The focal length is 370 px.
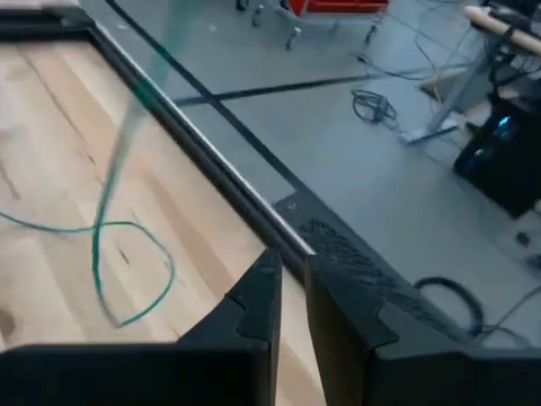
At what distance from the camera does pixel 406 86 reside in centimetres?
303.7

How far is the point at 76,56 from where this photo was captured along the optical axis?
0.519m

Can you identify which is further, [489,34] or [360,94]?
[360,94]

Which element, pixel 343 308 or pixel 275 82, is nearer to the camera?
pixel 343 308

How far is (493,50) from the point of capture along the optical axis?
1.938 metres

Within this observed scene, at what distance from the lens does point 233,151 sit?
1738 millimetres

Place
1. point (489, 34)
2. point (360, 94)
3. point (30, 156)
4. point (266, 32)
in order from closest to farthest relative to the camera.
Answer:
point (30, 156) < point (489, 34) < point (360, 94) < point (266, 32)

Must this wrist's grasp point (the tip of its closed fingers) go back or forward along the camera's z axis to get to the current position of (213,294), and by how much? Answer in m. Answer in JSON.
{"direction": "forward", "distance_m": 0.208}

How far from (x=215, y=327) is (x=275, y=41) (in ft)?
10.271

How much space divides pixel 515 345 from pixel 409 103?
1931 mm

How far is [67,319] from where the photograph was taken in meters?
0.266

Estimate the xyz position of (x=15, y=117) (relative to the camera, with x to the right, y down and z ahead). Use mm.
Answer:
(-287, -96, 397)

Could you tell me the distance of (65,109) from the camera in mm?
430

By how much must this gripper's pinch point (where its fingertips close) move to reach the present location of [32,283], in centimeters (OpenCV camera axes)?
(-19.4, 4.4, 16.7)

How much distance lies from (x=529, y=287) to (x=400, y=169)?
2.693 feet

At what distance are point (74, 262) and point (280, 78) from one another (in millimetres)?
2332

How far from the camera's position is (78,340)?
0.848ft

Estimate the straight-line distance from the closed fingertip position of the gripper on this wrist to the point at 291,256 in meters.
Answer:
0.245

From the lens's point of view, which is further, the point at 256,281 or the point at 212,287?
the point at 212,287

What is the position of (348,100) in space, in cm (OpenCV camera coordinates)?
(53.4, -69.8, 251.2)

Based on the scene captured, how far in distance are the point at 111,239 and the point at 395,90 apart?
2.941 m

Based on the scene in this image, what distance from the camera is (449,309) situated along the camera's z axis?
4.658ft

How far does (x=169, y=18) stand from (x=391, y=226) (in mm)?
2160

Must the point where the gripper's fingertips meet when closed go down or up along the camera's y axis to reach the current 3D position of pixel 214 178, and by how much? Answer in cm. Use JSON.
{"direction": "up", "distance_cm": 4.7}

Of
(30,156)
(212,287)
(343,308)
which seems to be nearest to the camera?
(343,308)

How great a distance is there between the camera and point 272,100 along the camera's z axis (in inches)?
86.61

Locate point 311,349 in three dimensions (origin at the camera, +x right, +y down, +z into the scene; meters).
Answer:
(0.035, 0.124, 0.308)
